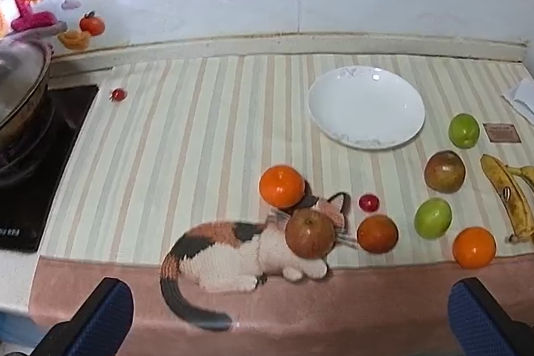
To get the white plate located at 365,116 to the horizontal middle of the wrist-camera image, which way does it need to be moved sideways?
left
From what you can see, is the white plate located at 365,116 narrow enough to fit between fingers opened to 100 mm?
no
